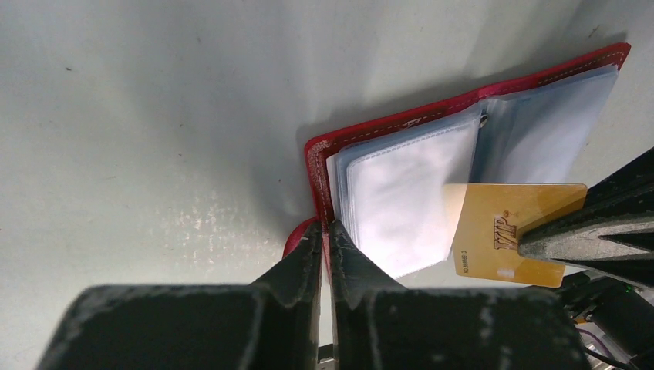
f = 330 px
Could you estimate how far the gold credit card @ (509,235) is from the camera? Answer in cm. 16.2 cm
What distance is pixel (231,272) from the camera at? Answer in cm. 15.0 cm
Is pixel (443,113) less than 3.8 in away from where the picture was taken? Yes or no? no
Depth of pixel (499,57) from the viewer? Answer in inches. 5.1 in
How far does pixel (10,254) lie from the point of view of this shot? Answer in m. 0.105 m
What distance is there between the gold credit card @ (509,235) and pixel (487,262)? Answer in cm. 2.5 cm
